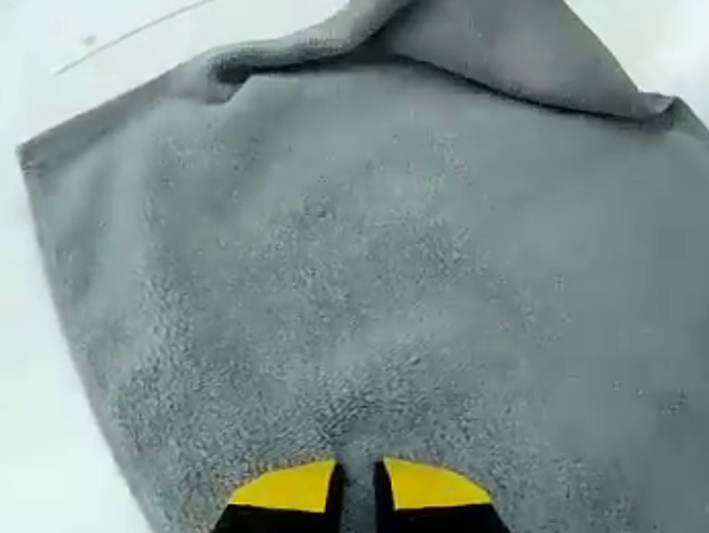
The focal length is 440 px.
> Do you think the spot at (572, 210) or the spot at (587, 105) is closer to the camera?
Going with the spot at (572, 210).
> Estimate how far from the lens the spot at (490, 126) is. Use m. A rough figure will do.
About 0.20 meters from the camera.
> How far away from the viewer does the spot at (533, 269) sit in m? A rough figure will do.
Its depth is about 0.16 meters.
> Find the difference in distance from the camera, the spot at (117, 66) versus the spot at (423, 503). Use m. A rough figure will do.
Around 0.17 meters deeper.
> What's the depth of the spot at (539, 312) in this frame in m? A rough figure will do.
Close to 0.15 meters.
> Kindly provide the distance between the spot at (117, 66) and the spot at (533, 269). Use m. A rough figure will do.
The distance is about 0.29 meters.
